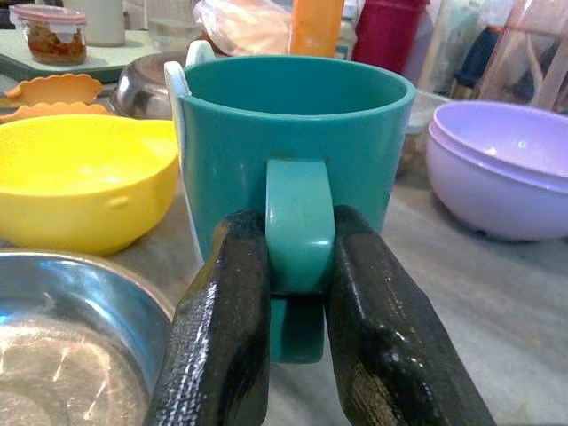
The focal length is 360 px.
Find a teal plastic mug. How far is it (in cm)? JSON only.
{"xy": [288, 138], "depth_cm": 9.2}
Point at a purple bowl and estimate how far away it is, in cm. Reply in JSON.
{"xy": [501, 206], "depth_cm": 24.5}
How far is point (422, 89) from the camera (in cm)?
54.0
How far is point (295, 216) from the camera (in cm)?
7.6
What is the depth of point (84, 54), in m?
0.485
